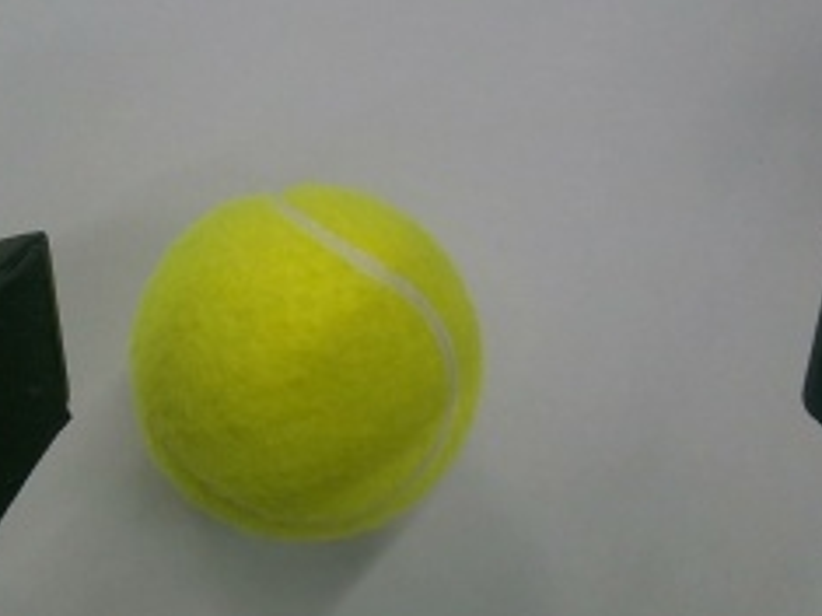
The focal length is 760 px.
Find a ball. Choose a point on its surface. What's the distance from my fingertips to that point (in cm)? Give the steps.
Where the fingertips would meet: at (421, 262), depth ~ 11.2 cm
Ball: at (309, 358), depth ~ 11.8 cm
Forward = object depth - fingertip depth = 11.8 - 11.2 = 0.6 cm
Right of the fingertips ~ -1.7 cm
Down from the fingertips ~ 1.5 cm
Straight-line distance = sqrt(forward**2 + right**2 + down**2) = sqrt(0.6**2 + (-1.7)**2 + 1.5**2) = 2.3 cm
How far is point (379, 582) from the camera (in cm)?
16.8
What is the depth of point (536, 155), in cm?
22.4
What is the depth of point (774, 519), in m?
0.198
